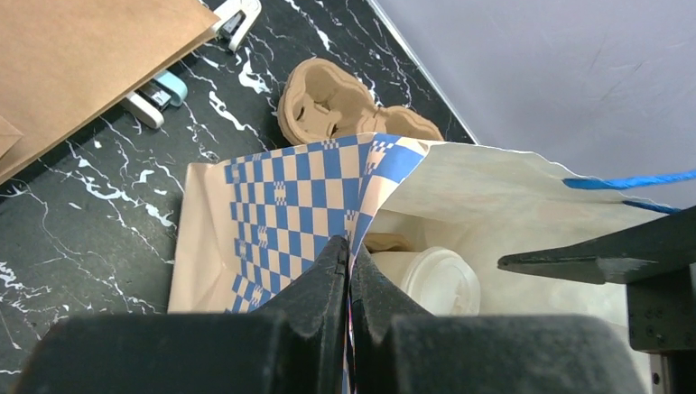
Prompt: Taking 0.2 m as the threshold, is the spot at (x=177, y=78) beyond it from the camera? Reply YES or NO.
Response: YES

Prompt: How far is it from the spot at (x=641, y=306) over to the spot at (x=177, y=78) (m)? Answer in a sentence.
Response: They're about 0.41 m apart.

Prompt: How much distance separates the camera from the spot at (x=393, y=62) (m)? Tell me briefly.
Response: Maybe 0.57 m.

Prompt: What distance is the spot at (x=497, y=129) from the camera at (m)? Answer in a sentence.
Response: The camera is 0.63 m from the spot at (x=497, y=129).

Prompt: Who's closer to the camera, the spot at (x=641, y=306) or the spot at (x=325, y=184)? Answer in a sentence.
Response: The spot at (x=325, y=184) is nearer.

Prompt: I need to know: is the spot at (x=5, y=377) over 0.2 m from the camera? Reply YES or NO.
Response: YES

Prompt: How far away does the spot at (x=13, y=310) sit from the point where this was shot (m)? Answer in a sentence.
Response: The spot at (x=13, y=310) sits about 0.30 m away.

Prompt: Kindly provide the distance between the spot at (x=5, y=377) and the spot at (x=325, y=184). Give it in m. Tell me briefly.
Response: Straight line: 0.32 m.

